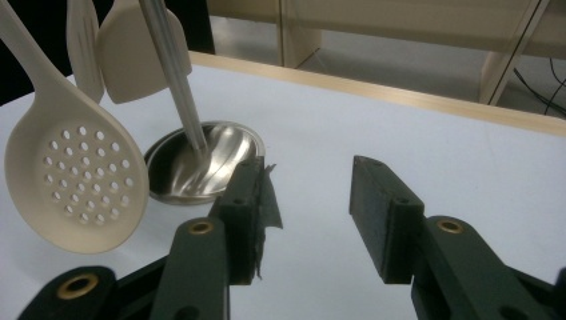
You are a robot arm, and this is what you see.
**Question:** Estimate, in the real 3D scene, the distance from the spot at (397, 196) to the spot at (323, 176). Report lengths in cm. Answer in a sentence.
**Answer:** The distance from the spot at (397, 196) to the spot at (323, 176) is 24.4 centimeters.

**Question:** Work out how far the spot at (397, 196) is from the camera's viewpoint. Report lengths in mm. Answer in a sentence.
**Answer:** The distance from the camera to the spot at (397, 196) is 74 millimeters.

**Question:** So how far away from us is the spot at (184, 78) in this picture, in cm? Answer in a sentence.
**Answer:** From the viewpoint of this photo, the spot at (184, 78) is 27.7 centimeters away.

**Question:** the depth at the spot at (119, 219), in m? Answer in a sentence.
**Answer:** Looking through the camera, the spot at (119, 219) is about 0.202 meters away.

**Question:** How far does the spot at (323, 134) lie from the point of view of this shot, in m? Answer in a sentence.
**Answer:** In this image, the depth of the spot at (323, 134) is roughly 0.376 meters.

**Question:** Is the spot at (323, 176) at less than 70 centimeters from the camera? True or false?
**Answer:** true

